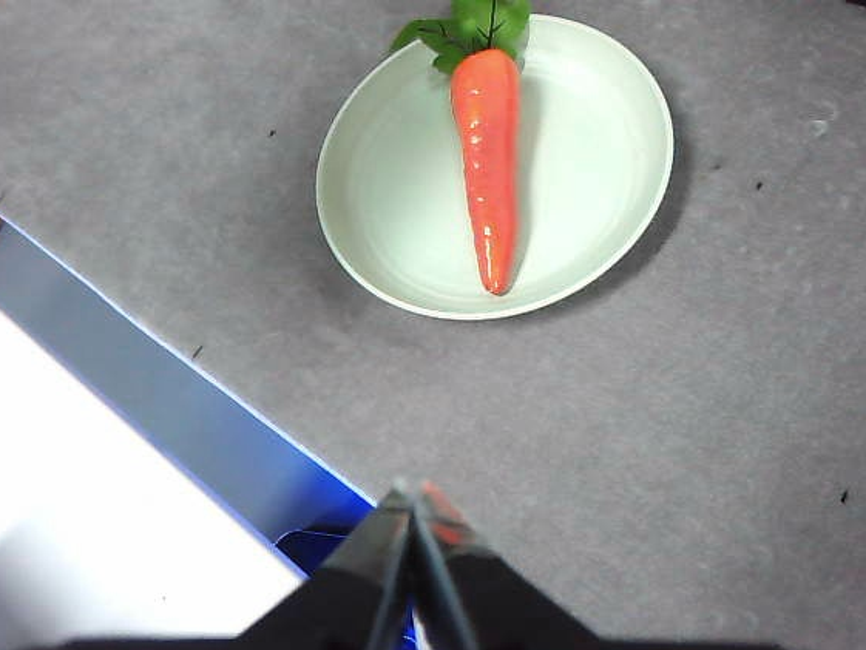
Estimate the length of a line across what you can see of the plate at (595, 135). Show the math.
Physical size ≈ 19.6 cm
Edge pixels: (319, 210), (672, 132)
Size in pixels = √((672 - 319)² + (210 - 132)²) = 362 px
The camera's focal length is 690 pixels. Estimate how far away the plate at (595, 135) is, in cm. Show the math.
Distance from the camera = focal length · physical size / size in pixels = 690 · 19.6 / 362 = 37.4 cm
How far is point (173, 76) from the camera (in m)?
0.505
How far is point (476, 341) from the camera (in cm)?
38.1
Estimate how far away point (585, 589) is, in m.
0.325
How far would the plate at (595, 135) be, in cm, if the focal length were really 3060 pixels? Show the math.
Distance from the camera = focal length · physical size / size in pixels = 3060 · 19.6 / 362 = 165.7 cm
